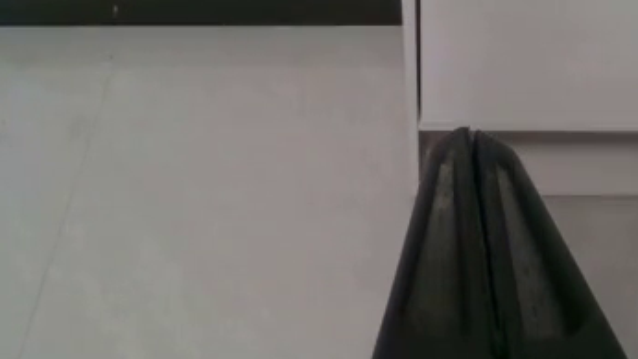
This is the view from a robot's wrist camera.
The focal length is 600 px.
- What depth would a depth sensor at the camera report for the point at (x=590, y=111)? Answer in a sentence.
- That's 513 mm.
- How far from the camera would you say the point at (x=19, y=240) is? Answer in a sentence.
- The depth is 715 mm.
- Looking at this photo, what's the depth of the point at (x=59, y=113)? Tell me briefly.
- 796 mm from the camera.
